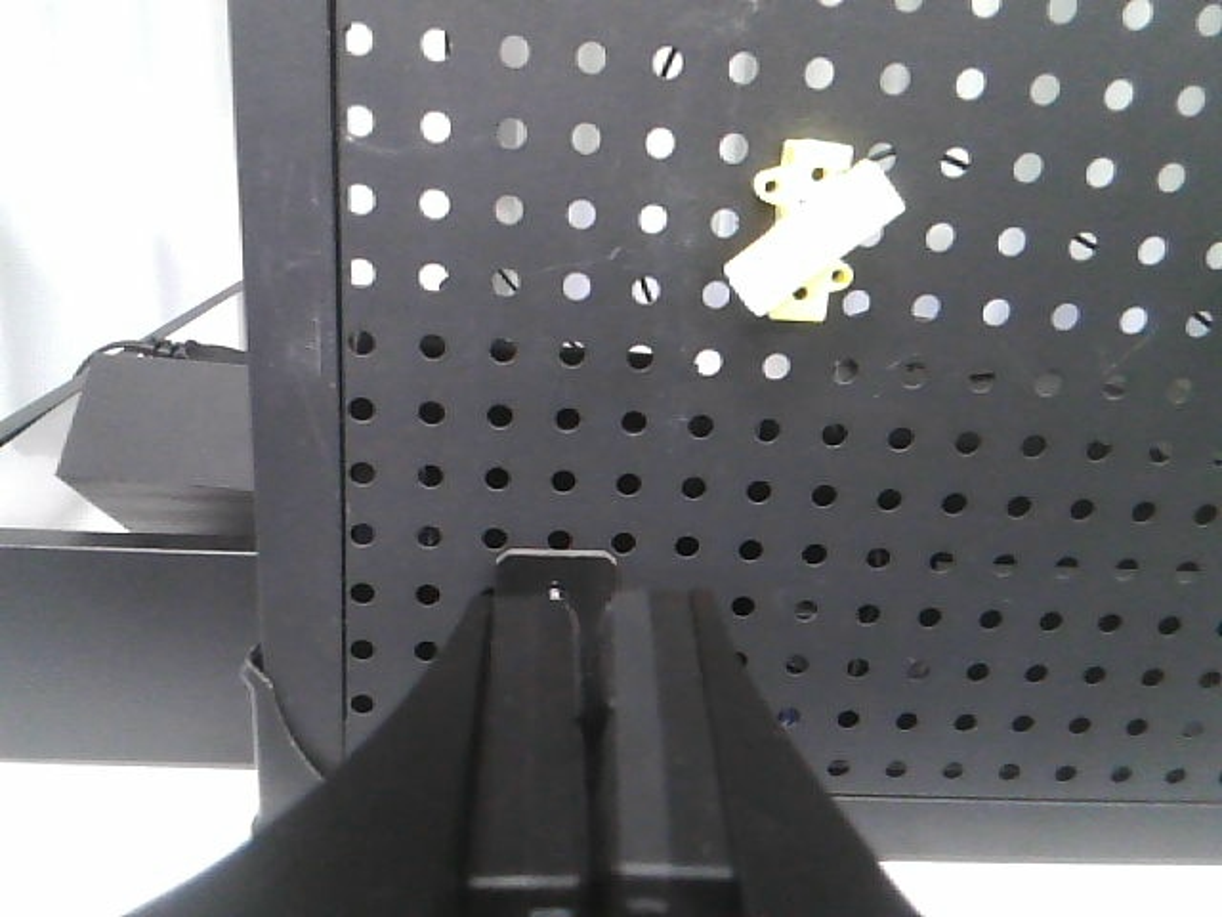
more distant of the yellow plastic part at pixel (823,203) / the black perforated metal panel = the black perforated metal panel
